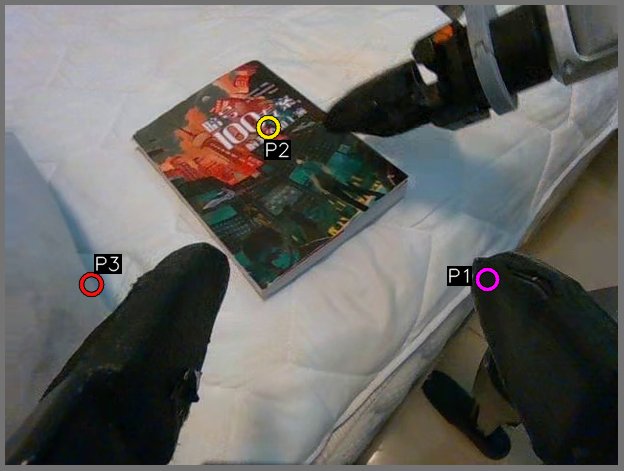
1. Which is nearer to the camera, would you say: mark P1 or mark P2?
mark P1
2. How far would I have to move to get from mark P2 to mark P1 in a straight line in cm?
28.4 cm
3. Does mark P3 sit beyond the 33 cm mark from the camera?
no
